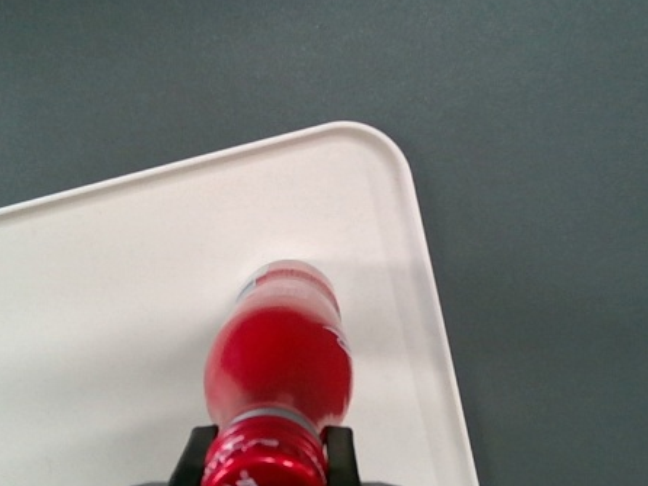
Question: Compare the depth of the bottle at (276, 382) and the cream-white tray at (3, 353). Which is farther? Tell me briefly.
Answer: The farther one is the cream-white tray.

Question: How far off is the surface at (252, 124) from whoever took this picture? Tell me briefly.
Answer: About 29.2 centimeters from the camera.

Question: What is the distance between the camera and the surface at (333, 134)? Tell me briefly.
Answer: Depth: 29.3 centimeters.

